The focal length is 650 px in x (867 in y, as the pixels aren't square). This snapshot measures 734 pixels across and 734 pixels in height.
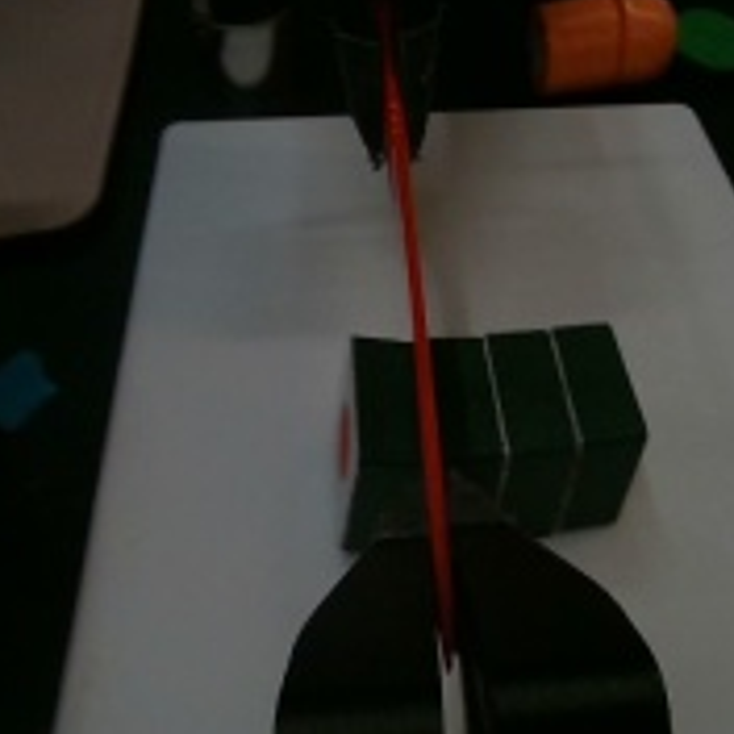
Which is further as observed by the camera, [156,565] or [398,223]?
[398,223]

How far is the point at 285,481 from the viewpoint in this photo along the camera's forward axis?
23.3 centimetres

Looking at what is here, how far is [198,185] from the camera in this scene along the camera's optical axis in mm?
330

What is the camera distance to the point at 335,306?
280 mm

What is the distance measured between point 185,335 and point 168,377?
1.8 cm

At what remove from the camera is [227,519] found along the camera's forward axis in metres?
0.225

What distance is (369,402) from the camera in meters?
0.195

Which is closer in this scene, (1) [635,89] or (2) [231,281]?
(2) [231,281]

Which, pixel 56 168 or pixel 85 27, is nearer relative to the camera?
pixel 56 168

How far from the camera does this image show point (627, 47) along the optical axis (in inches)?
13.97

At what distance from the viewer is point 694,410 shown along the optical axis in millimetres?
240

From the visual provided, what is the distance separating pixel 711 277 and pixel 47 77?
37.3 cm

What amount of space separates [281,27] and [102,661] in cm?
28.1

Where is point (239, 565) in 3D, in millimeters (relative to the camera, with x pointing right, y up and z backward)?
(-42, -50, -215)

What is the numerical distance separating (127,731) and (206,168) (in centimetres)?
21.5

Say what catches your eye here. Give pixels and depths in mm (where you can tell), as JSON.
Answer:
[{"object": "blade", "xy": [419, 273]}, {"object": "dark roll", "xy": [540, 431], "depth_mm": 185}]

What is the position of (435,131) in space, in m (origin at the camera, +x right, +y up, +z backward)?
(0.037, 0.094, -0.348)

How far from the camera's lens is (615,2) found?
0.355 meters
